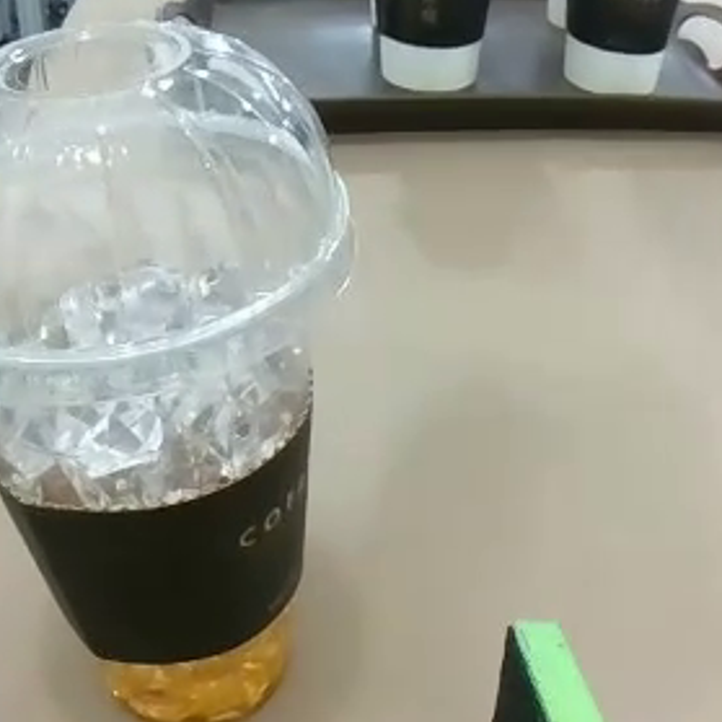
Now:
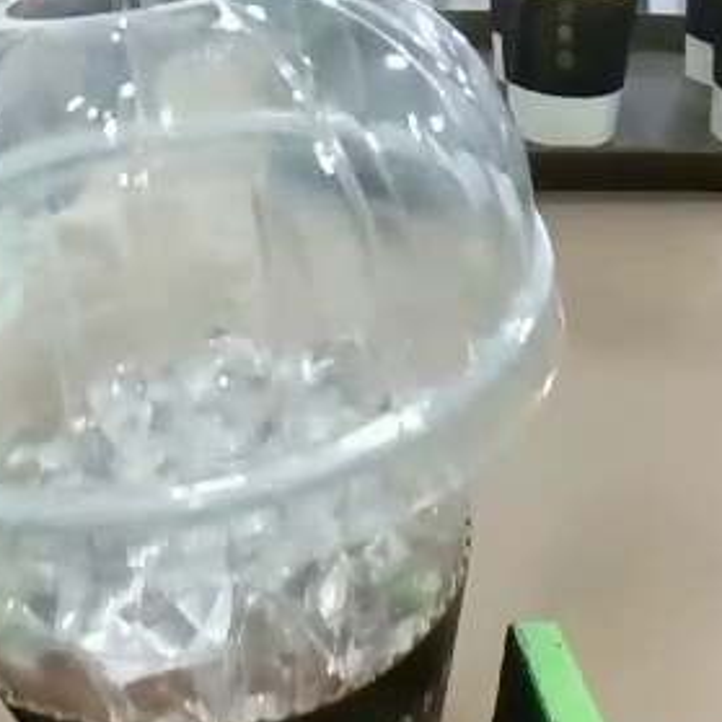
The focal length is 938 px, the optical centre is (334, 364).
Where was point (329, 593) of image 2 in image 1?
[221, 423]
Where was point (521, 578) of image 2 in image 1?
[380, 449]
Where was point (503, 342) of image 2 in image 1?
[317, 262]
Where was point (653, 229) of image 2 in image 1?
[506, 163]
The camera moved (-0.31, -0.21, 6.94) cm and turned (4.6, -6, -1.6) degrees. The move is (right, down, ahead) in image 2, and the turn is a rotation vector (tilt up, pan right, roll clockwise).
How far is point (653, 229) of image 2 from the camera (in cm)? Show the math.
In image 1: (506, 163)
Lens distortion: too large to triangulate
Depth ≈ 42.9 cm
